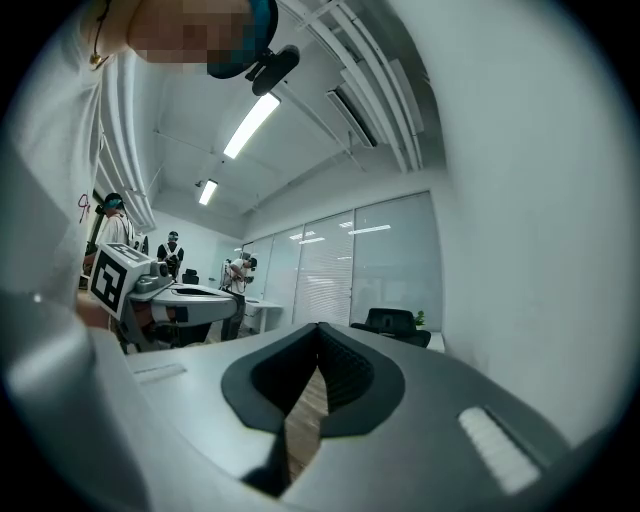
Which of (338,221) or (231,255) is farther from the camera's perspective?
(231,255)

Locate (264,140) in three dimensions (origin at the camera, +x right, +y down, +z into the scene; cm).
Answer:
(-108.4, -211.0, 235.4)

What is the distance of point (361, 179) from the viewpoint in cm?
252.6

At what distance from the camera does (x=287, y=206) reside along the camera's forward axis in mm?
3813

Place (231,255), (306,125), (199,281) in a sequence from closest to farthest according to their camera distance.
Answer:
(306,125), (199,281), (231,255)

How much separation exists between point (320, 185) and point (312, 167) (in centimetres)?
43.4

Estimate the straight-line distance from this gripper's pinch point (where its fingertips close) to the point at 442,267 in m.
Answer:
1.98

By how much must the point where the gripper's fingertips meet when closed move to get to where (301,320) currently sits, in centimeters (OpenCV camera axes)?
(-37.3, 119.3, 251.1)

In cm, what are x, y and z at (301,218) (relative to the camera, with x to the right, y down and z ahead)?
(-46.2, -76.3, 329.8)

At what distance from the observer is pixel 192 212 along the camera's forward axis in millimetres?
3869

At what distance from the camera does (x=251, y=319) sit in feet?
11.02

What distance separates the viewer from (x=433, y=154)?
176.1 centimetres

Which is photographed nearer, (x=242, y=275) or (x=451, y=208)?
(x=451, y=208)

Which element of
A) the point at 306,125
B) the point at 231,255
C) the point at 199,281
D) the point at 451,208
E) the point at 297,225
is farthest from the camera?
the point at 231,255

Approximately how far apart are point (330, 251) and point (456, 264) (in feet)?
6.07

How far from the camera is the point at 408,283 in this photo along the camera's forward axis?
1703 mm

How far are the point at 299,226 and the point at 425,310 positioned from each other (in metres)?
2.80

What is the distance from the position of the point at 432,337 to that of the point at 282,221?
3.73 metres

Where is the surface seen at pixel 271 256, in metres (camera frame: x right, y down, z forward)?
(-1.295, 0.098, 3.740)

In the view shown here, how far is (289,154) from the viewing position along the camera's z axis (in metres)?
2.70

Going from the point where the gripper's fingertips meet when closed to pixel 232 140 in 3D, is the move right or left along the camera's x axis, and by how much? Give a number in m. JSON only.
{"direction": "left", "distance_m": 1.320}

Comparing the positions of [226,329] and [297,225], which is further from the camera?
[297,225]

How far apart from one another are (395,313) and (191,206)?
5.82m

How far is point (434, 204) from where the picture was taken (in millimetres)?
1667

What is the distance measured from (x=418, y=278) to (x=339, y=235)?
1.41 metres

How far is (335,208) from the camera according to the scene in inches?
107.80

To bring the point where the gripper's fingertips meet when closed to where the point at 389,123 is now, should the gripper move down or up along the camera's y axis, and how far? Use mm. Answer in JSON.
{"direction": "up", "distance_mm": 1571}
